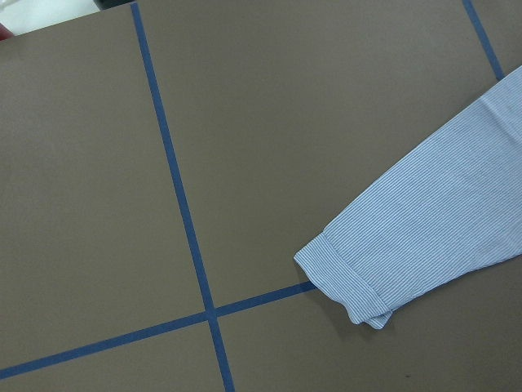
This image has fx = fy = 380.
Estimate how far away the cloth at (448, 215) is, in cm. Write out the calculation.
True size ~ 14.7 cm
Opposite edges: (403, 157), (487, 266)
Size in the image = sqrt((487 - 403)**2 + (266 - 157)**2) = 138 px
Distance from the camera = focal length * true size / size in the image = 380 * 14.7 / 138 = 40.5 cm
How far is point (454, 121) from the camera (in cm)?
43.9
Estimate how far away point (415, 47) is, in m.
0.459
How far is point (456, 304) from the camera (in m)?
0.407
